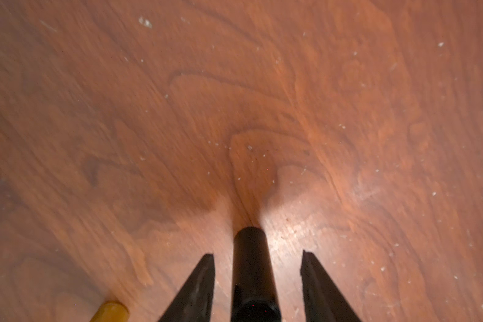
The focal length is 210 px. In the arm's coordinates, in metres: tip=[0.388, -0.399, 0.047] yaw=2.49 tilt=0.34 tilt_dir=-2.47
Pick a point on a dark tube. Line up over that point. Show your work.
Dark tube: at (255, 305)
Spot straight below the gripper: (260, 260)
Error right in the picture ≈ -0.003 m
Error up in the picture ≈ -0.004 m
Picture right, in the arm's axes = (cos(yaw), sin(yaw)) = (cos(2.49), sin(2.49)) = (-0.795, 0.606)
Picture up, in the arm's axes = (-sin(yaw), cos(yaw)) = (-0.606, -0.795)
Move = error right × picture right + error up × picture up = -0.003 × (-0.795, 0.606) + (-0.004) × (-0.606, -0.795) = (0.005, 0.001) m
New position = tip + move = (0.388, -0.399) + (0.005, 0.001) = (0.393, -0.398) m
Length of the move = √(0.005² + 0.001²) = 0.005 m
Already lined up (within 0.02 m)? 0.005 < 0.02, so yes
